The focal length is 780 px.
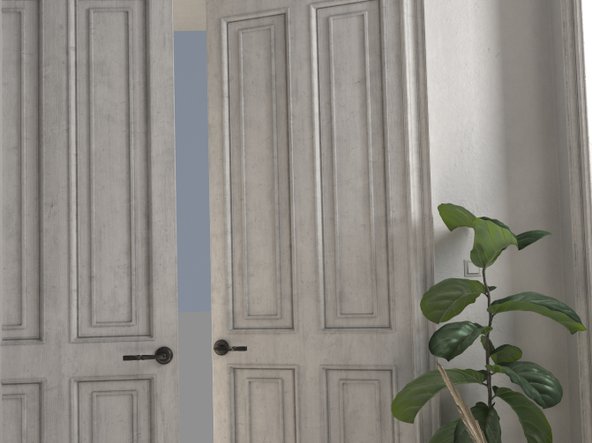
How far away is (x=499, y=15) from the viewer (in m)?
3.72

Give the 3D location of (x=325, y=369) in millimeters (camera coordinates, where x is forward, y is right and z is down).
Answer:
(3748, 140, 713)

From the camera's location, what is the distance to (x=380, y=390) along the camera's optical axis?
3.65 m

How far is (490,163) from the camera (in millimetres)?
3654

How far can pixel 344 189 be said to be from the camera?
3781 millimetres

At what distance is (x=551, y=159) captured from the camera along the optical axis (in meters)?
3.66

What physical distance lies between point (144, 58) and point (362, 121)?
3.50ft

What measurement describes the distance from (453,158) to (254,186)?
1001 millimetres

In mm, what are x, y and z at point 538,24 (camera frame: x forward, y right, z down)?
(3719, 1159, -944)

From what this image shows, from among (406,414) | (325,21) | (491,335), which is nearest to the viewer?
(406,414)

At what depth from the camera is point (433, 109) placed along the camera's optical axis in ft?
12.0

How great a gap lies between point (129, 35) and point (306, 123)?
93cm

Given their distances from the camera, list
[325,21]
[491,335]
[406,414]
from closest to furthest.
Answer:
[406,414] → [491,335] → [325,21]

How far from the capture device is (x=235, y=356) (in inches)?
154

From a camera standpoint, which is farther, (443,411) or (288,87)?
(288,87)

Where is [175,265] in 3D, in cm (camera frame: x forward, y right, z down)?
(360, -55, 20)

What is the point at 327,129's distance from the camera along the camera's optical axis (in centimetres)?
383

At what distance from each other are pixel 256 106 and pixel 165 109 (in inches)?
20.7

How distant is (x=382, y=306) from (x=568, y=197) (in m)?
0.99

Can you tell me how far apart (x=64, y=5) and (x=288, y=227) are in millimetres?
1473

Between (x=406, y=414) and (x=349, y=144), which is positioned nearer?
(x=406, y=414)

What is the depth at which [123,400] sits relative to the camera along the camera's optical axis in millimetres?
3561

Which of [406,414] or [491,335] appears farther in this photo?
[491,335]
